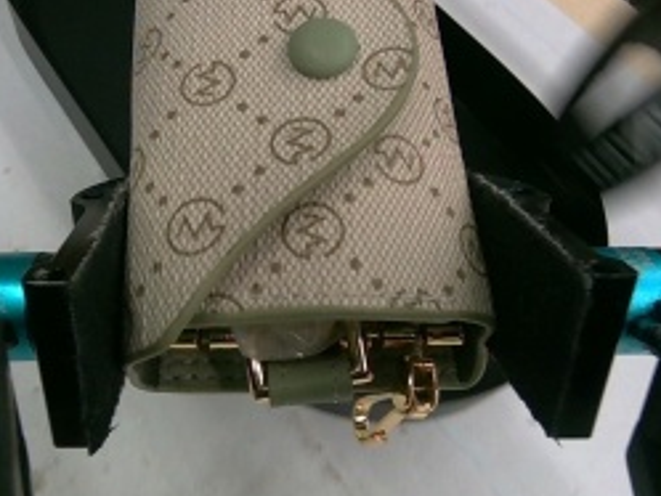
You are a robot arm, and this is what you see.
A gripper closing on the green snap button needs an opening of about 11 mm.
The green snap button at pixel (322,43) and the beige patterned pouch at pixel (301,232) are 31 mm apart.
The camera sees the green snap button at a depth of 93 mm.
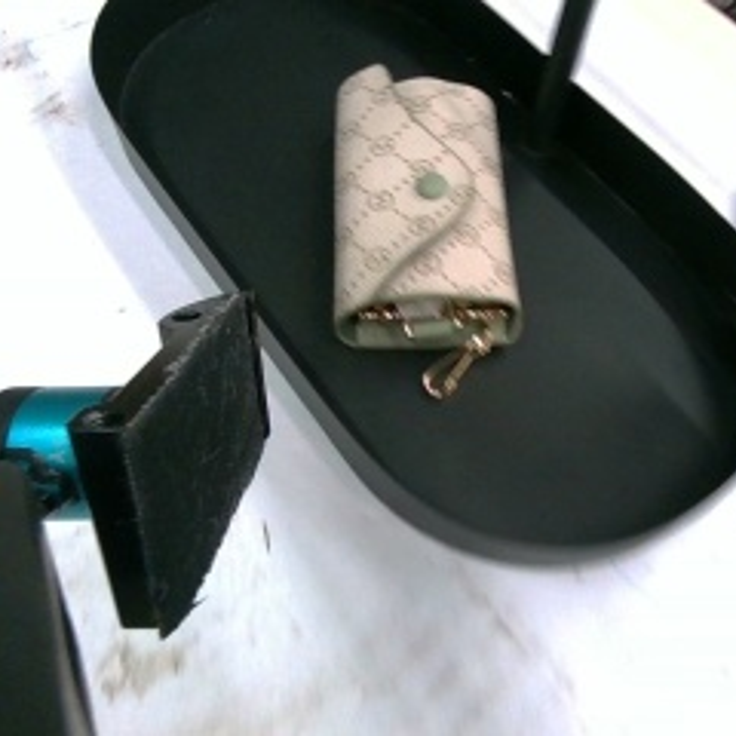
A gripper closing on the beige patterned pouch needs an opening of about 58 mm.
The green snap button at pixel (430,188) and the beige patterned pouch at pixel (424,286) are 34 mm apart.
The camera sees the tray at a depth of 215 mm.
